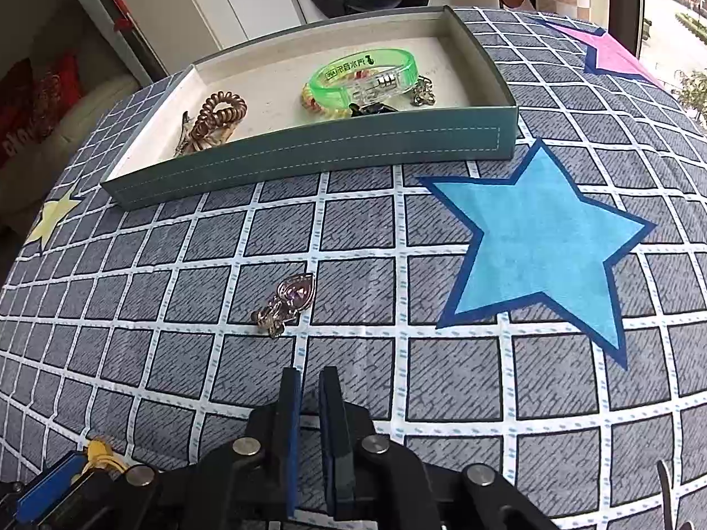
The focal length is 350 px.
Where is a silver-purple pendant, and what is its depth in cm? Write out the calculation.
Position in the image: (294, 294)
Opposite edges: (261, 328), (313, 275)
Size in pixels = √((313 − 261)² + (328 − 275)²) = 74 px
True size ≈ 3.5 cm
Depth = focal length × true size / size in pixels = 350 × 3.5 / 74 = 16.6 cm
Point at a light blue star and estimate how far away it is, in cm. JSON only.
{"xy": [546, 244], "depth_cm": 13.0}
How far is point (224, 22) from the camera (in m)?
0.968
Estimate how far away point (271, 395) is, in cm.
14.1
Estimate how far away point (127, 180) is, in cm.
21.9
